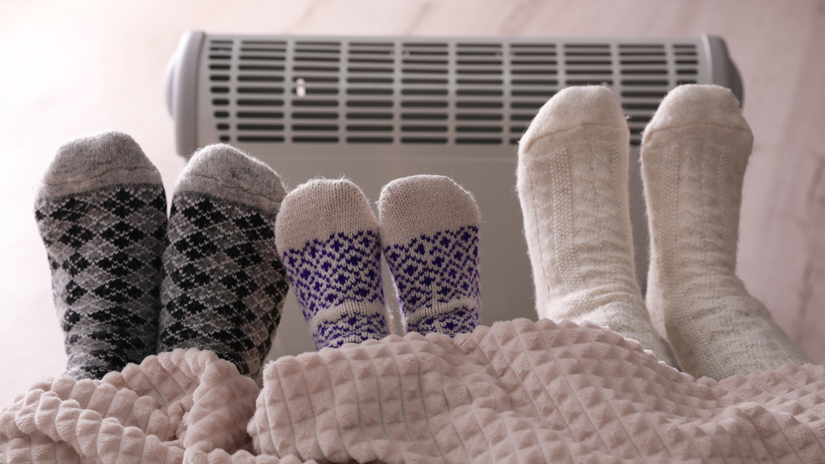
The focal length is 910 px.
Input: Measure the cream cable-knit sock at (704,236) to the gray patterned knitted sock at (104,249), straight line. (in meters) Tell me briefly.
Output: Roughly 0.534 metres.
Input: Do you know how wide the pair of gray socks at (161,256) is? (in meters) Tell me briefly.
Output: Just about 0.210 metres.
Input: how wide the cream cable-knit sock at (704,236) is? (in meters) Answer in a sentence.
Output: It's about 0.077 metres across.
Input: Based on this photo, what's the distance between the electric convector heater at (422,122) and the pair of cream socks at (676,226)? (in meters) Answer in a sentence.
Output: They're about 0.263 metres apart.
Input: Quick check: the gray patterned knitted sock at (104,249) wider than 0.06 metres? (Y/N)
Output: Y.
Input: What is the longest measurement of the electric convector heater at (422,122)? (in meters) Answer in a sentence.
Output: It measures roughly 0.562 metres.
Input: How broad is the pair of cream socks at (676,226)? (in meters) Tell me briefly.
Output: Approximately 0.237 metres.
